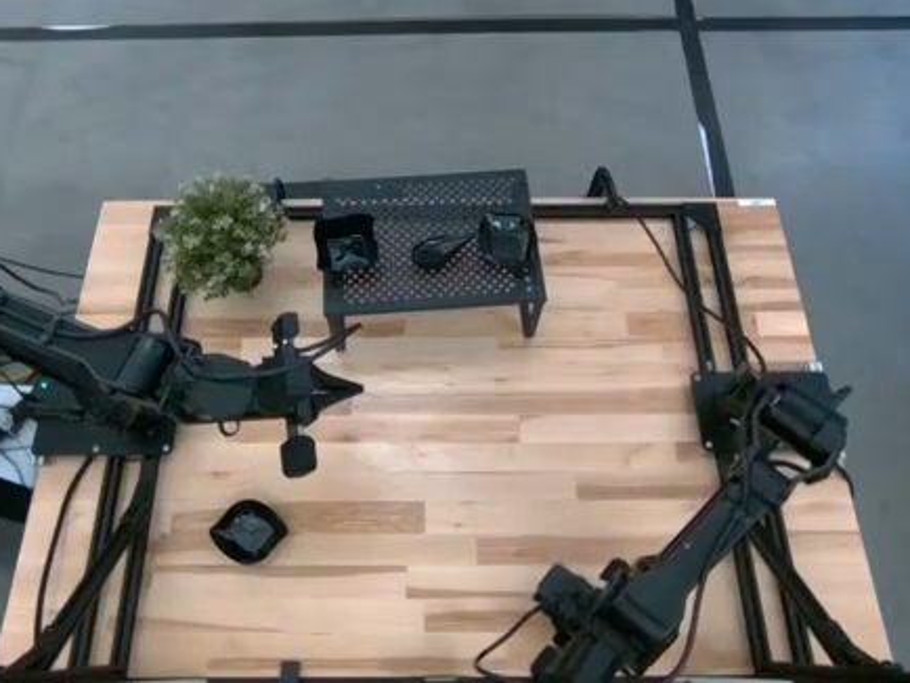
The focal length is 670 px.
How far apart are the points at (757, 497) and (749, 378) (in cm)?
30.5
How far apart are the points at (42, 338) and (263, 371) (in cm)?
22.1
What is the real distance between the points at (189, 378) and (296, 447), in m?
0.150
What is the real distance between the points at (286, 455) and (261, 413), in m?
0.055
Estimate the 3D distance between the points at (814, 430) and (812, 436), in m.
0.007
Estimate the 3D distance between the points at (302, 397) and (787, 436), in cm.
48.7
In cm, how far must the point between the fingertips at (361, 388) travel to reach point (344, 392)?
2.8
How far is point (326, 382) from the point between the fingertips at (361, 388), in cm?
5.1
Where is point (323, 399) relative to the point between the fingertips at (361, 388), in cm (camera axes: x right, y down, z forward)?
-3.9, 0.7, -4.2
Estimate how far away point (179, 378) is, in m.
0.631
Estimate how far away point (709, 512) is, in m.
0.643
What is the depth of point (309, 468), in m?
0.720
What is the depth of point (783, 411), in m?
0.652
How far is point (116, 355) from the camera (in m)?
0.682
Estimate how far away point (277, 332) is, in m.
0.772
